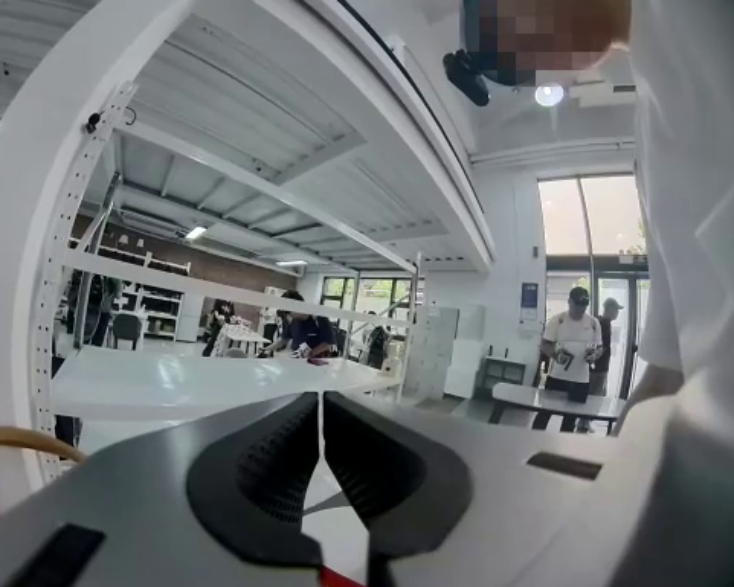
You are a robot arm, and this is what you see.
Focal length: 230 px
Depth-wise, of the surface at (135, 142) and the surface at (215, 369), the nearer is the surface at (135, 142).
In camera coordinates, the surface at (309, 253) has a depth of 1.671 meters.
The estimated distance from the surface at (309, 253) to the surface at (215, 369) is 1.033 meters.
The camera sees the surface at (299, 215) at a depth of 1.044 meters.
